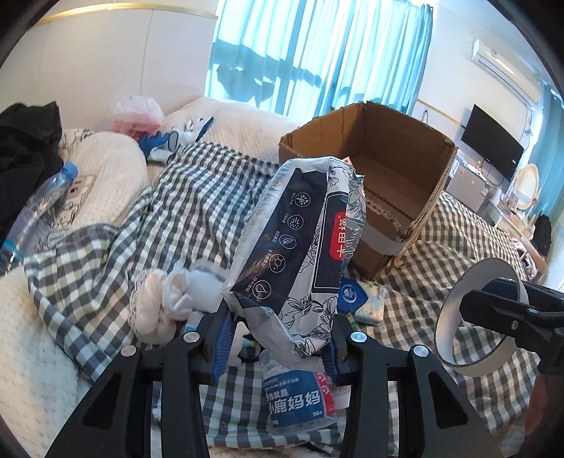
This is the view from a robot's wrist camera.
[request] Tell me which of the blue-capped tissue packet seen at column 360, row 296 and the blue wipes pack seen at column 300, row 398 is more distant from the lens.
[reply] The blue-capped tissue packet
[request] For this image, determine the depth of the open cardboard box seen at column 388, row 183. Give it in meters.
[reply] 0.410 m
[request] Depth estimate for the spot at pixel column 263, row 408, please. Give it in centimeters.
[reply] 17.1 cm
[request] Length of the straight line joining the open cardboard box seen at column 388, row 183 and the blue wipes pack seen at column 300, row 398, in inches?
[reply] 17.0 in
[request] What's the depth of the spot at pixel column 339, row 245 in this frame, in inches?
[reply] 3.7 in
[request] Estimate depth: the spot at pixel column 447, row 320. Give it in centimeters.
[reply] 13.1 cm
